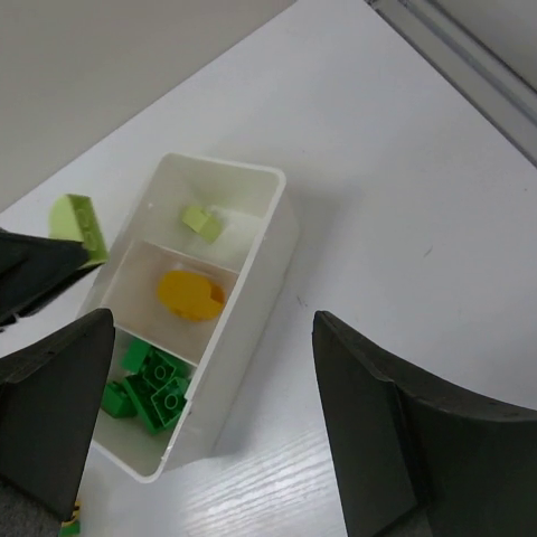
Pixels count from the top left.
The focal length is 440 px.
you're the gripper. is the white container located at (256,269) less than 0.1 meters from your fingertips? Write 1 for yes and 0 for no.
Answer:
0
